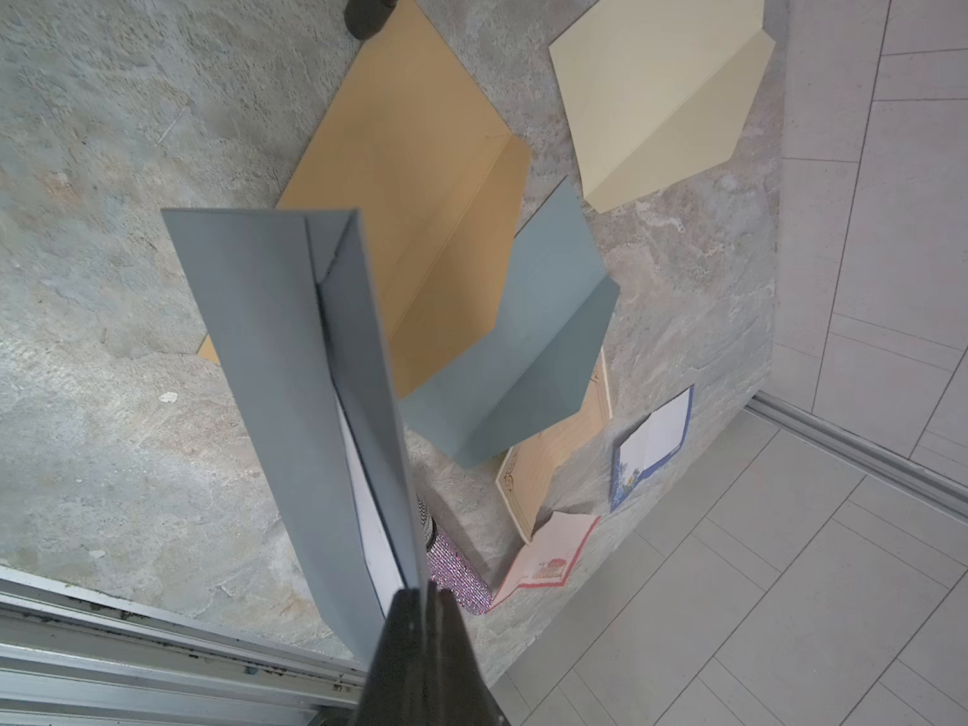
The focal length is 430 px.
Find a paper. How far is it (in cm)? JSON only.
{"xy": [652, 444], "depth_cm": 60.9}
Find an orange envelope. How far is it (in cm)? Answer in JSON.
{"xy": [533, 460], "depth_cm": 45.6}
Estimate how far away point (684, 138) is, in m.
0.373
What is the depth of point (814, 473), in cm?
68.0
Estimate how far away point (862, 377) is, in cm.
58.5
